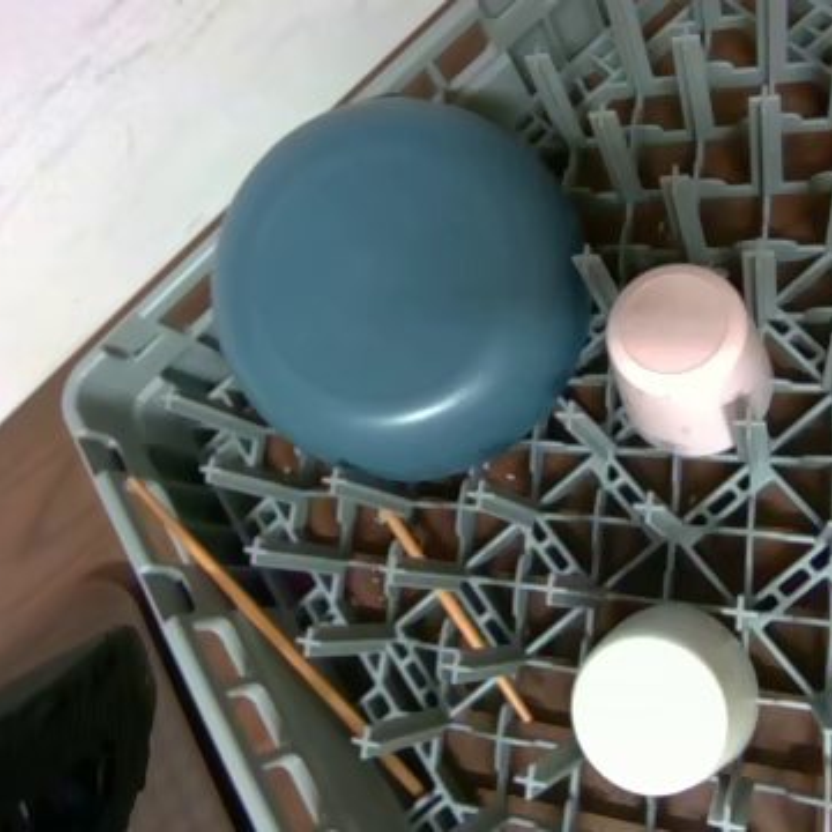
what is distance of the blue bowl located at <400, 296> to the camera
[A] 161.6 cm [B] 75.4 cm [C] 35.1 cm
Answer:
C
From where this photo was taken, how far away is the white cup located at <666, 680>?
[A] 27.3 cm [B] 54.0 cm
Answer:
A
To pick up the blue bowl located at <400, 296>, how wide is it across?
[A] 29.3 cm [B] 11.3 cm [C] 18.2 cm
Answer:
C
